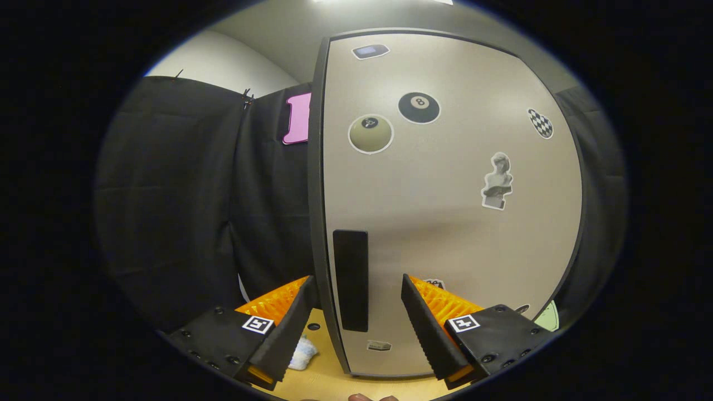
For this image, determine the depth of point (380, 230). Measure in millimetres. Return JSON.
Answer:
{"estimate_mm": 169}
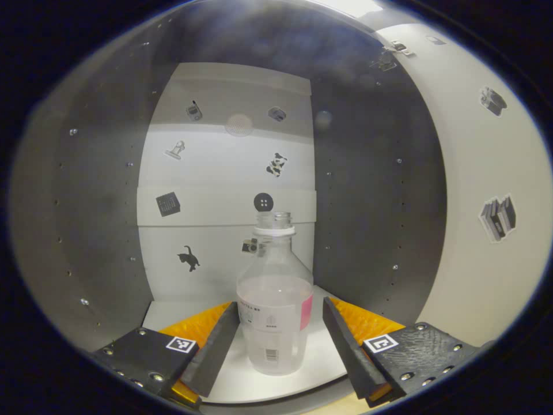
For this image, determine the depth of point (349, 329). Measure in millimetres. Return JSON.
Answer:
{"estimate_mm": 85}
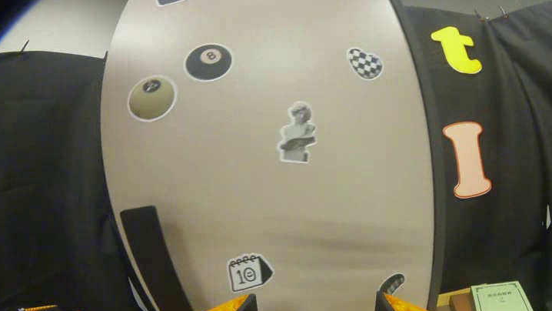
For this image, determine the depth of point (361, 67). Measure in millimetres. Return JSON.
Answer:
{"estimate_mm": 266}
